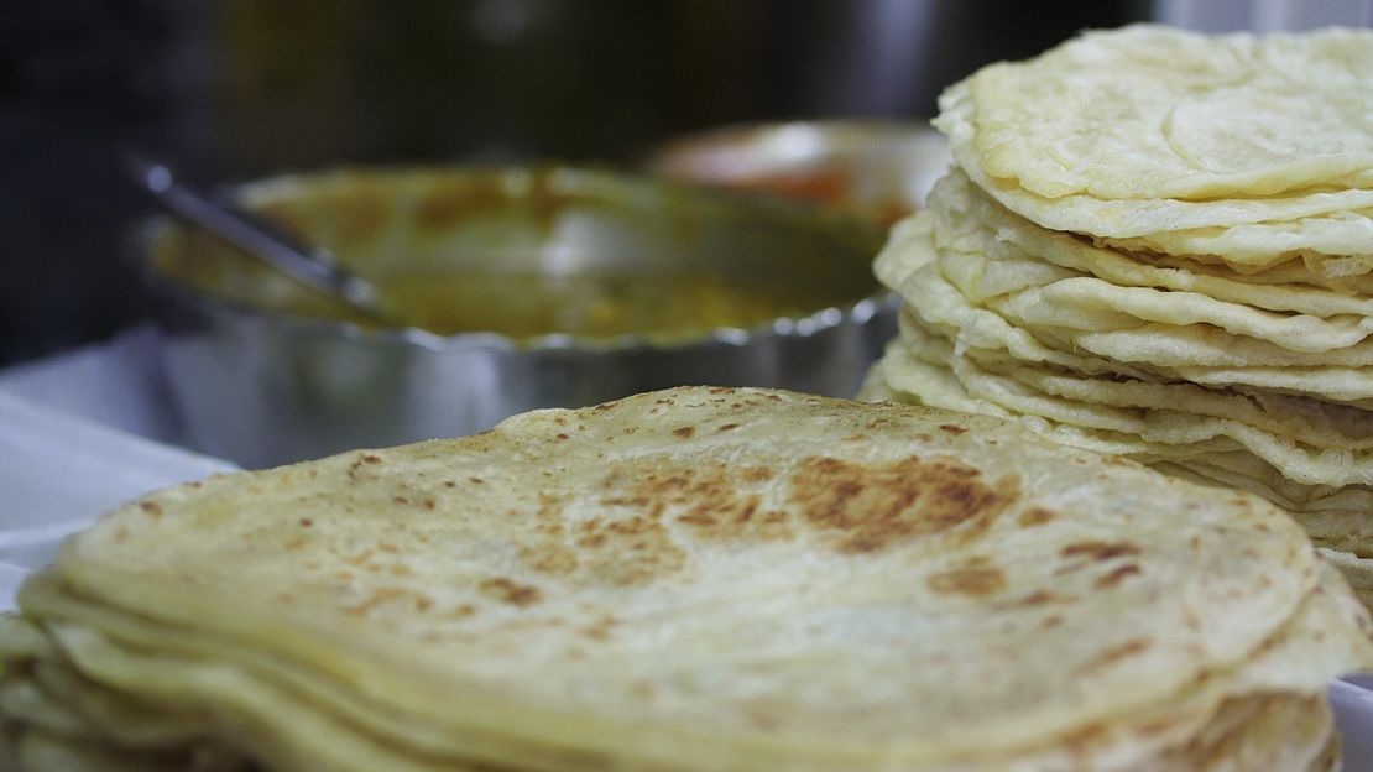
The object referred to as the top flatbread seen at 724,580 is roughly 25 cm long.
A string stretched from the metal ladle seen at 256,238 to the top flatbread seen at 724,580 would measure 37 cm.
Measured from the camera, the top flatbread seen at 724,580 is 42 cm away.
